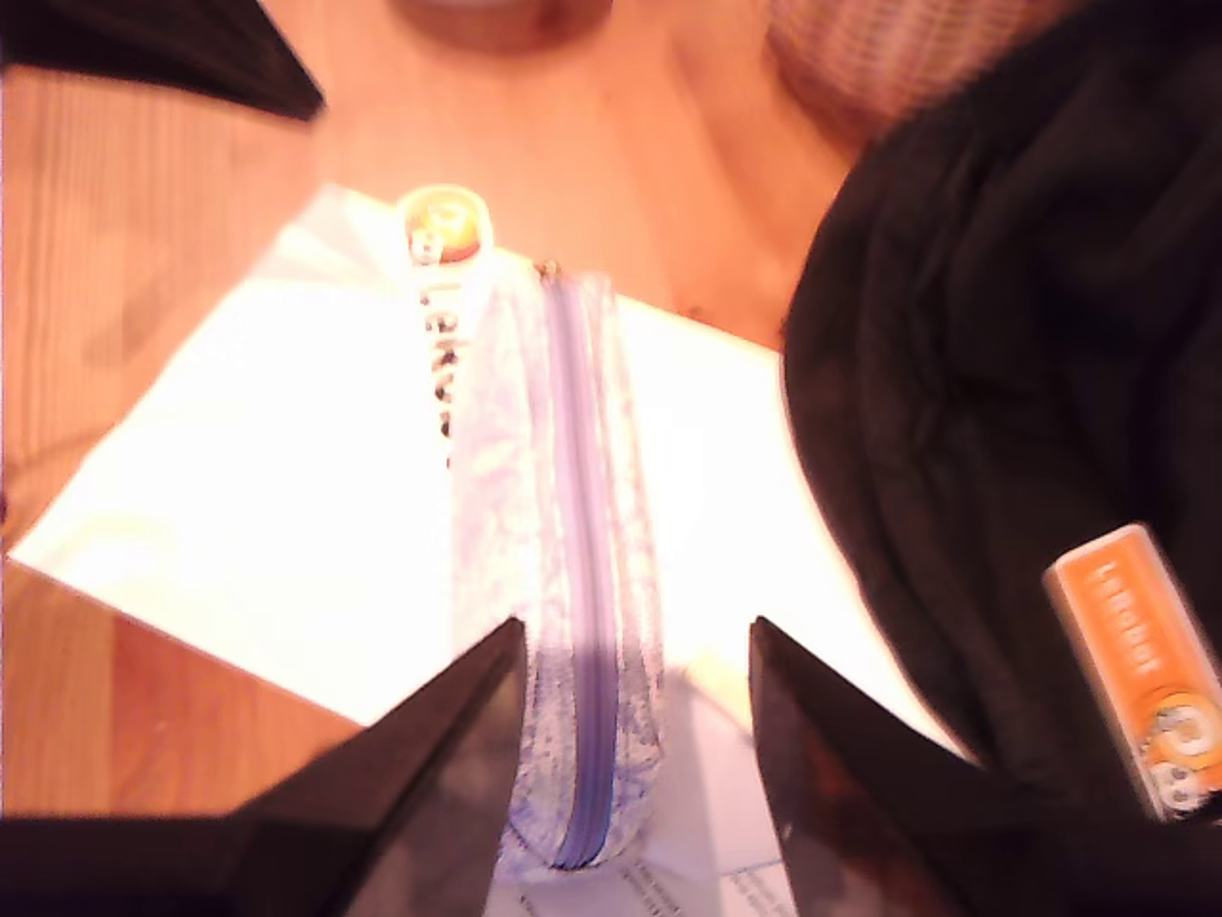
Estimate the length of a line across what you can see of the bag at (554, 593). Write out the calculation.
Real size ≈ 17.9 cm
Edge pixels: (520, 278), (585, 867)
Size in the image = sqrt((585 - 520)^2 + (867 - 278)^2) = 593 px
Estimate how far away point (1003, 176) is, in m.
0.319
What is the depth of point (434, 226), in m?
0.410
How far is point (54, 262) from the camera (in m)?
0.385
